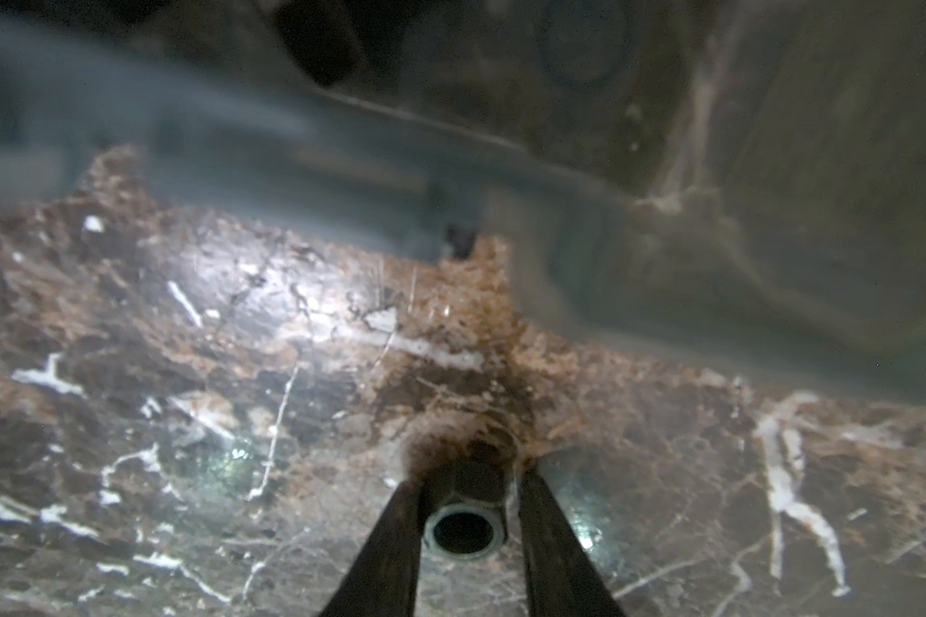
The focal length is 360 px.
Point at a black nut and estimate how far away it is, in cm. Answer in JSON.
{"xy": [466, 486], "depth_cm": 8.7}
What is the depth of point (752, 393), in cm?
8.7
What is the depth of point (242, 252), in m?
0.073
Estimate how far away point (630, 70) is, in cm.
6.0
